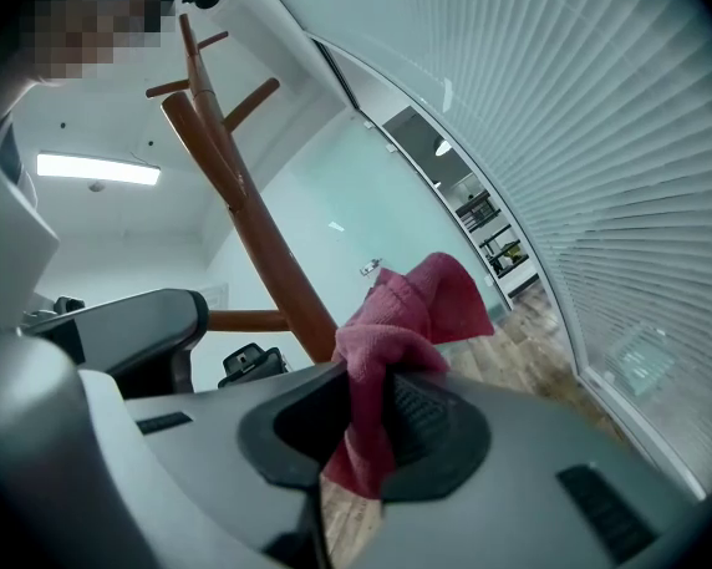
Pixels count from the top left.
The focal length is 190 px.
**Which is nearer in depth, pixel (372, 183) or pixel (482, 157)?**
pixel (482, 157)

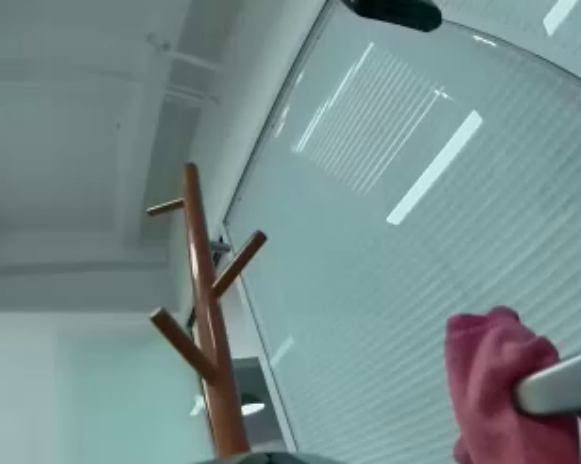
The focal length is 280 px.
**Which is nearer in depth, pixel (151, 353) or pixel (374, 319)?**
pixel (374, 319)

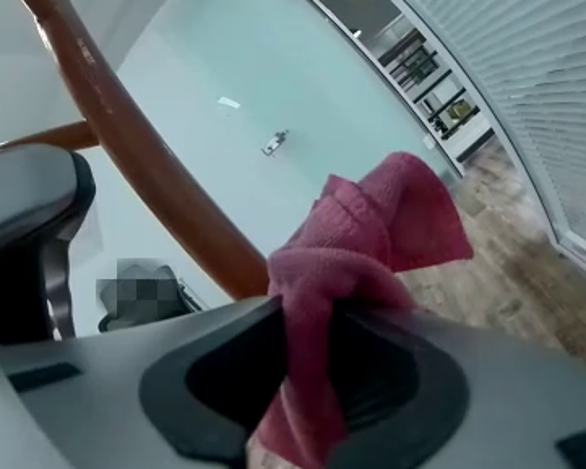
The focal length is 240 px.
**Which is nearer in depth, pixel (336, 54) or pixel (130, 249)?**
pixel (336, 54)

